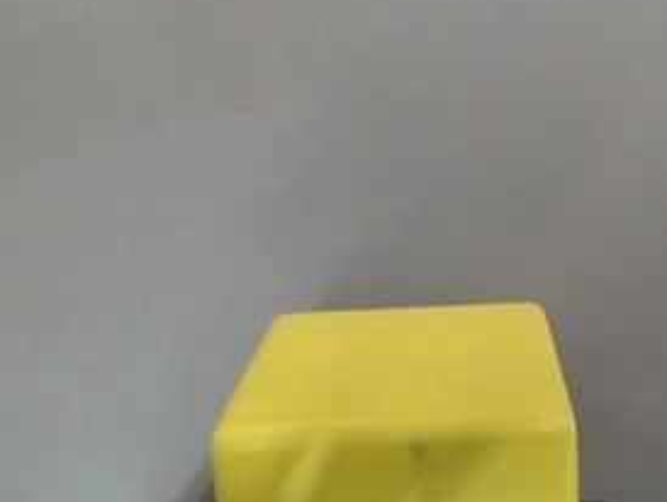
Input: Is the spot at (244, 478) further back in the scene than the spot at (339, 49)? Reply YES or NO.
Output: NO.
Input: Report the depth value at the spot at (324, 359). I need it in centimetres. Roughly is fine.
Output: 15 centimetres.
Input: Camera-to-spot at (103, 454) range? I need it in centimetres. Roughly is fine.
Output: 55 centimetres.
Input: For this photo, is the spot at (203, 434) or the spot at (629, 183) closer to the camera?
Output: The spot at (629, 183).
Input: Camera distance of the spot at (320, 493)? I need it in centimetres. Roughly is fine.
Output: 13 centimetres.
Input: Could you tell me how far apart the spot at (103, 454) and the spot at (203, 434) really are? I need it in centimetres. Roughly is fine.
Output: 6 centimetres.
